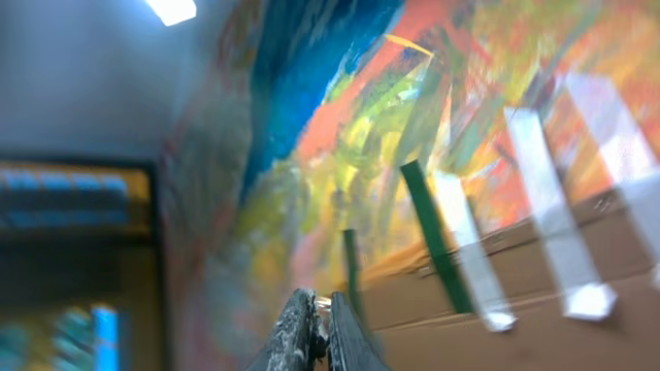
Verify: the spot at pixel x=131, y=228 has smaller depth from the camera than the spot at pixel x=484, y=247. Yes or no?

no

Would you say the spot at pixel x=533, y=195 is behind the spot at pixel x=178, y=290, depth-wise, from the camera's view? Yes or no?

no

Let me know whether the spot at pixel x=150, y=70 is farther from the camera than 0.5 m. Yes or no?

yes

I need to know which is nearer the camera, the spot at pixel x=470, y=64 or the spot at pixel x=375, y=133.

spot at pixel x=470, y=64

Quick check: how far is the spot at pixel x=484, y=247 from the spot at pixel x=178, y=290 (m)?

1.475

